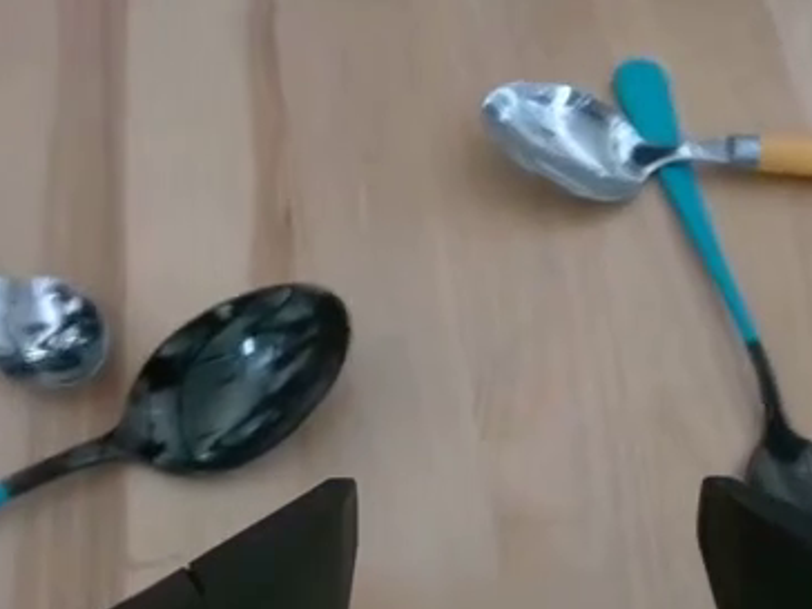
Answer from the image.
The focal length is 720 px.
Prompt: Shift the hand to face the light-blue handle at column 639, row 83: how much over and up or down, in inches? Format: JSON Count right and down as positive.
Response: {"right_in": 2.1, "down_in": -2.5}

Prompt: From fingertips to the black spoon at column 801, row 474, what's the distance, in inches? Format: JSON
Response: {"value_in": 4.8}

Prompt: If the end effector travels 16in straight along where it's pointed, does it stop short of the light-blue handle at column 639, row 83? Format: JSON
Response: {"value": false}

